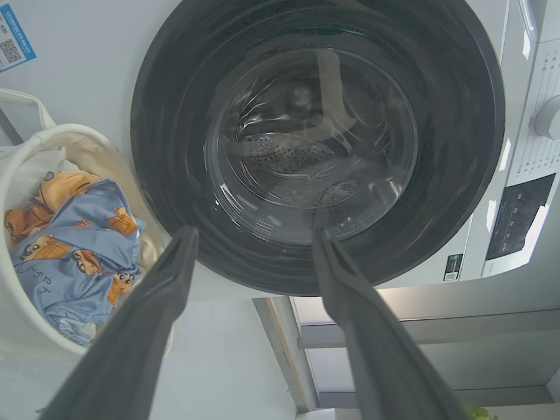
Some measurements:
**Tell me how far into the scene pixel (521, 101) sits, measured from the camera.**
36.1 cm

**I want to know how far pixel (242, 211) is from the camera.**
48.9 cm

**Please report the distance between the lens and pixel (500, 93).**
32.9 cm

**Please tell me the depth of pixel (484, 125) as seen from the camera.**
35.3 cm

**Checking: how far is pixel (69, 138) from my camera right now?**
36.2 cm

